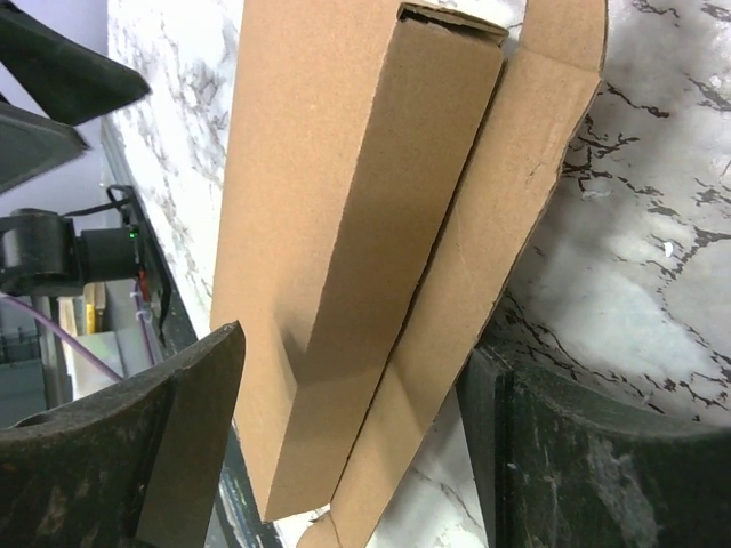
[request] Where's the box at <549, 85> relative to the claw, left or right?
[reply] Right
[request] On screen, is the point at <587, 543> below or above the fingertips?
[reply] Below
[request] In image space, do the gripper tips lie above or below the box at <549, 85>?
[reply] Below
